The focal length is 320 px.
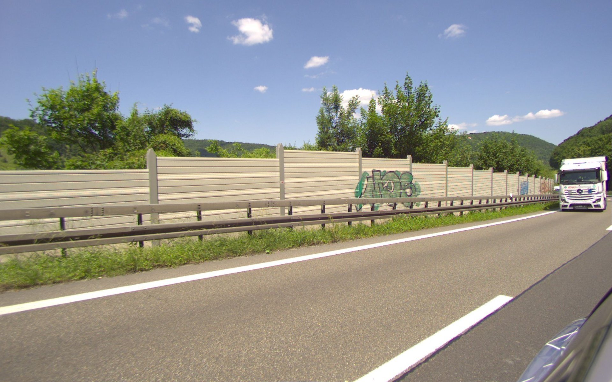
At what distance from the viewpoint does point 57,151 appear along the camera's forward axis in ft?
48.4

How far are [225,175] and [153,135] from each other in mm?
6827

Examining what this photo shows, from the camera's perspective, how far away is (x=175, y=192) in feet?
27.4

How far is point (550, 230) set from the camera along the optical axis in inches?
450

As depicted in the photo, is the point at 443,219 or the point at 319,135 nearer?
the point at 443,219

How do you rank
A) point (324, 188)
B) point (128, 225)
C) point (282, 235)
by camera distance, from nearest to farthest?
point (128, 225)
point (282, 235)
point (324, 188)

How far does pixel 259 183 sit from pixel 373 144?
12.7 metres

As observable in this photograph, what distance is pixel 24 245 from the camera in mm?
5193

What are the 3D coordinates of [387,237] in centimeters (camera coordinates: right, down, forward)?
(269, 151, 989)

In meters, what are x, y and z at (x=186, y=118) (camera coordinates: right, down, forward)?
(-5.34, -3.08, 14.72)

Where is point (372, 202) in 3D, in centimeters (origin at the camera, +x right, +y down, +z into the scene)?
(264, 56, 1182)

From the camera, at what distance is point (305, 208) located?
1123cm

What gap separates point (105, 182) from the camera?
24.2 ft

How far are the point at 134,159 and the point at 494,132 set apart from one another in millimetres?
38323

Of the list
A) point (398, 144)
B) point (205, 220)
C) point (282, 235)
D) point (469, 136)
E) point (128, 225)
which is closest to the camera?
point (128, 225)

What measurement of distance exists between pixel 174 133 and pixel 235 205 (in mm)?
8317

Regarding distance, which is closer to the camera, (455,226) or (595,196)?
(455,226)

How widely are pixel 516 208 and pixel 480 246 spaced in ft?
52.8

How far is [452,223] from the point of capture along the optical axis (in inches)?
546

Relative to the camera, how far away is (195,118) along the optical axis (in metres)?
15.0

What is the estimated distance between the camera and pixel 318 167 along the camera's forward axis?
11566 millimetres

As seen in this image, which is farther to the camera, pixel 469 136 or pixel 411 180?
pixel 469 136

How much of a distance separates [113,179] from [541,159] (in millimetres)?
49016
